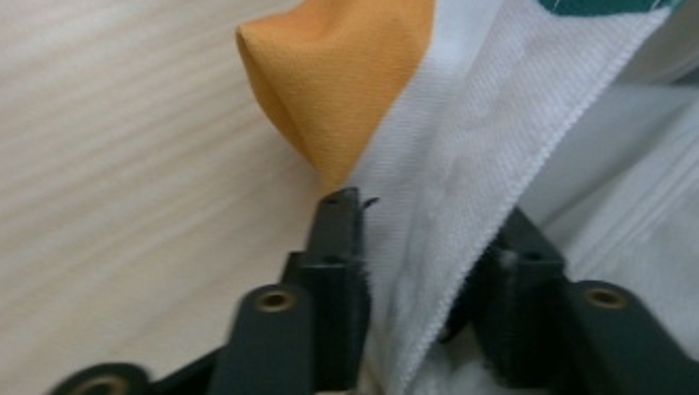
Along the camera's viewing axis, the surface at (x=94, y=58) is 0.158 meters out.
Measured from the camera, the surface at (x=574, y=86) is 0.068 meters away.
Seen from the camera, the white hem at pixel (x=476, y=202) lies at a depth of 0.077 meters.
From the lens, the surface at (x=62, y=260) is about 0.125 meters away.
